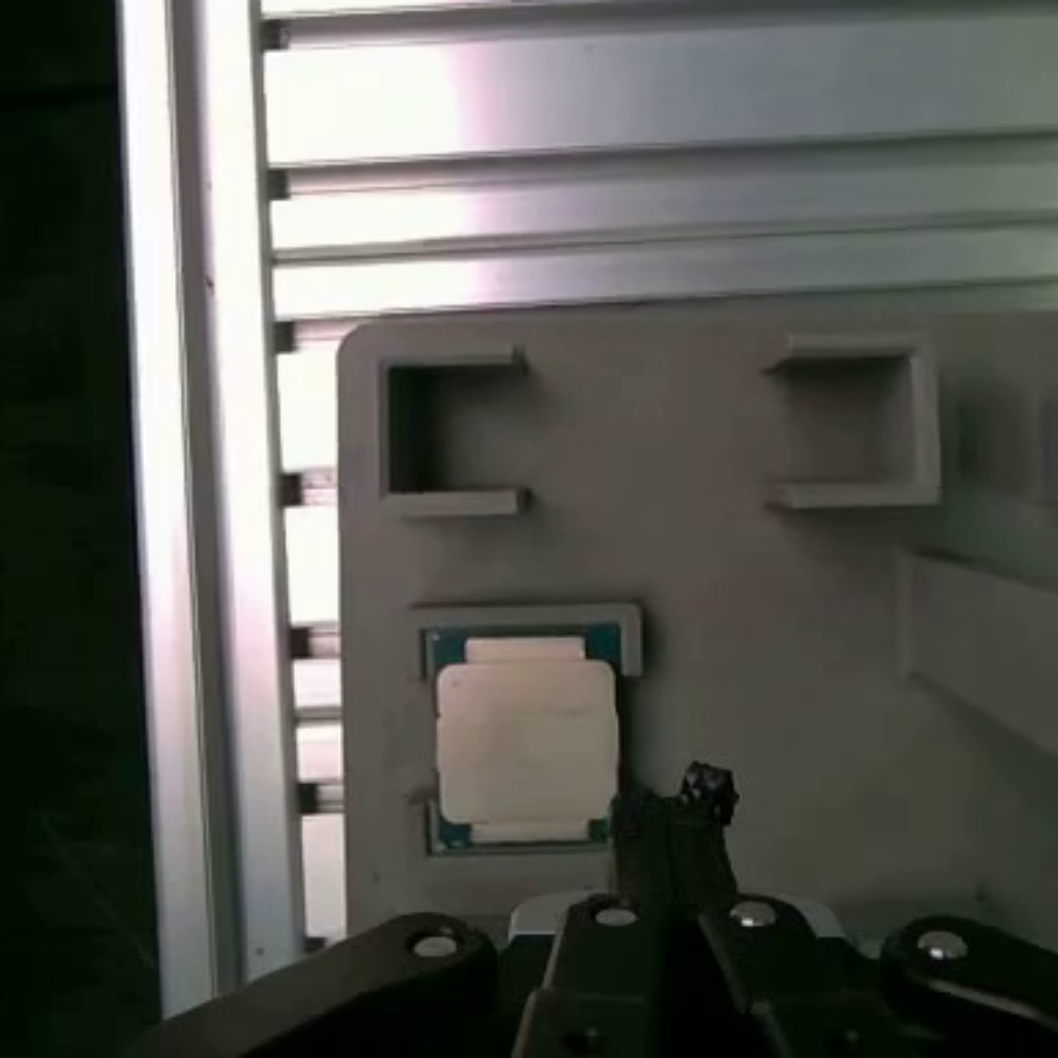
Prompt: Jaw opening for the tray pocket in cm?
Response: 4.5 cm

